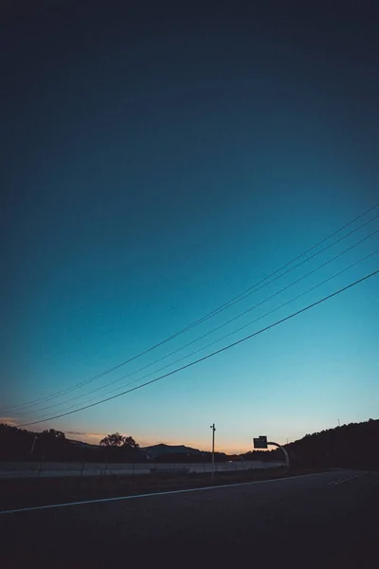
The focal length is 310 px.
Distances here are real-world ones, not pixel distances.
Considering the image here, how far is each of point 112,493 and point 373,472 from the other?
52281 millimetres

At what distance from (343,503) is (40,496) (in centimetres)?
1072

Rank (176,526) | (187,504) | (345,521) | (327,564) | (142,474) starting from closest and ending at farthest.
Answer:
(327,564)
(176,526)
(345,521)
(187,504)
(142,474)

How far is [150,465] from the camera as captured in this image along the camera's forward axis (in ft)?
173

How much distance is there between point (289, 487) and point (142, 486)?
313 inches

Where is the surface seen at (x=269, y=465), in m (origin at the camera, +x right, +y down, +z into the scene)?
(18.60, 41.94, 72.88)

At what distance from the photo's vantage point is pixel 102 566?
4.01 m

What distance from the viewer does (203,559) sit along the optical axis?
449 cm

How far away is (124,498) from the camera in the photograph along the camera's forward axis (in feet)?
34.7

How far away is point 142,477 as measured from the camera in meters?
33.5

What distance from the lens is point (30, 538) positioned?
5094mm

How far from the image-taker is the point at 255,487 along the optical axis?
16.3 m

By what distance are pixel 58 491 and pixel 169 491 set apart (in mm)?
4461

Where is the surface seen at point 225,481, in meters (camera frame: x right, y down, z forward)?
(2.45, 13.22, 21.09)

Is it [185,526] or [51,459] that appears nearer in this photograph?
[185,526]

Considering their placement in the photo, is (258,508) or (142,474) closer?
(258,508)

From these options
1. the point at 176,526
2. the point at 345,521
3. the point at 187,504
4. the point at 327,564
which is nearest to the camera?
the point at 327,564

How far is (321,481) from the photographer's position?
77.8ft

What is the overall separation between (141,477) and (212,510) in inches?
1145

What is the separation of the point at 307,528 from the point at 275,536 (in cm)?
133

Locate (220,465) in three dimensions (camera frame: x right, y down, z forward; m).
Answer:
(5.60, 32.84, 57.06)

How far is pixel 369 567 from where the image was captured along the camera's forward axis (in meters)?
4.30
